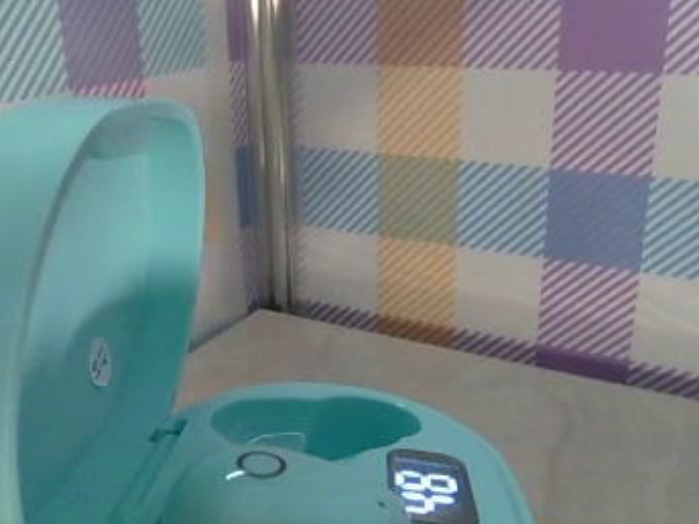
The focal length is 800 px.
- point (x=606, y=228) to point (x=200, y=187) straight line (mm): 688
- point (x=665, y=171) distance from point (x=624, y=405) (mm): 205
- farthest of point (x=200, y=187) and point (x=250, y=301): point (x=250, y=301)
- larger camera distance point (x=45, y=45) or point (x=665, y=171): point (x=665, y=171)
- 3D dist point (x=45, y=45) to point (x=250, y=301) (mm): 386
